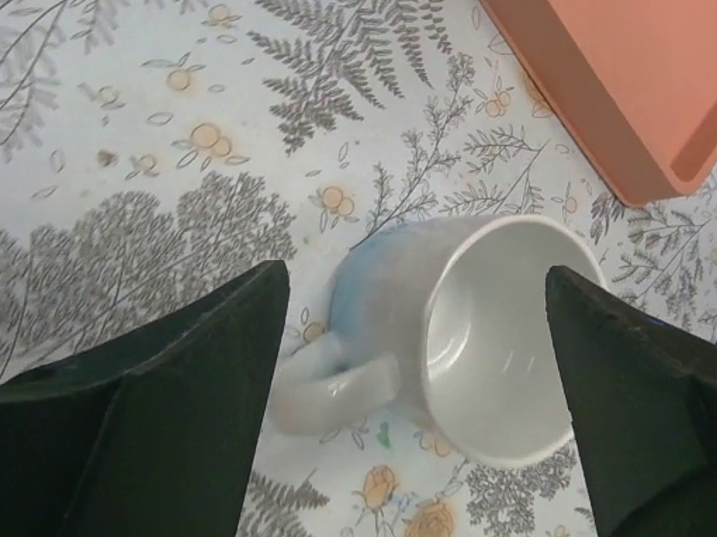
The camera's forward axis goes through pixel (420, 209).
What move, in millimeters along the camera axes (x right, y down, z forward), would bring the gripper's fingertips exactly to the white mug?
-5, 32, 33

